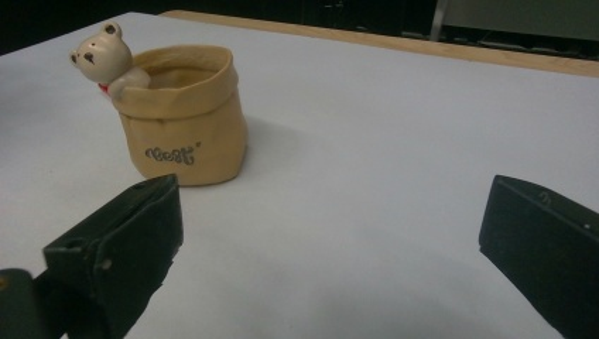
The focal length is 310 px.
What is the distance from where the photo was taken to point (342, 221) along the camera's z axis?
189 mm

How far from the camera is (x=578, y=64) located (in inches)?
14.26

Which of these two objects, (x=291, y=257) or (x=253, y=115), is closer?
(x=291, y=257)

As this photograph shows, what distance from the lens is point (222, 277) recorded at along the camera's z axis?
16.6 cm

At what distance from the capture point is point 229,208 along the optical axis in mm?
203

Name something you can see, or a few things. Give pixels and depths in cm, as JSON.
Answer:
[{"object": "little bear", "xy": [99, 58], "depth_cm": 15.8}]

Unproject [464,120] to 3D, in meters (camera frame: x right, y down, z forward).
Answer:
(0.139, -0.041, 0.258)

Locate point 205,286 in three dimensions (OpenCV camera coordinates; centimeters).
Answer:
(-5.0, 6.2, 16.3)

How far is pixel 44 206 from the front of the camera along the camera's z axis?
0.701 feet

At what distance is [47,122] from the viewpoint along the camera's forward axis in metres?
0.300

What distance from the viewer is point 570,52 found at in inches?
58.95

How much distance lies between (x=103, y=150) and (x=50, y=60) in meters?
0.282

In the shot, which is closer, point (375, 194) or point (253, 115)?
point (375, 194)

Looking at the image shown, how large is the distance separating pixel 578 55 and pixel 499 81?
1.729 metres

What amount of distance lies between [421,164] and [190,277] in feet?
0.557

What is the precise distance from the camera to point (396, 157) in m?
0.229

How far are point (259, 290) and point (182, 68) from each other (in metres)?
0.163

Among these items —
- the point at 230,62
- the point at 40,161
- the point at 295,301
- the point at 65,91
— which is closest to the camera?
the point at 295,301
